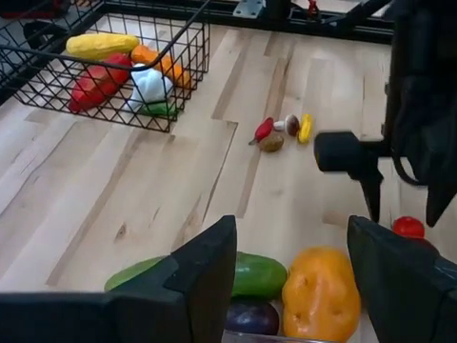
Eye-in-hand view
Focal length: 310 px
* **closest to fingertips between the round red tomato seen at 407,227 and the cucumber seen at 261,272:** the cucumber
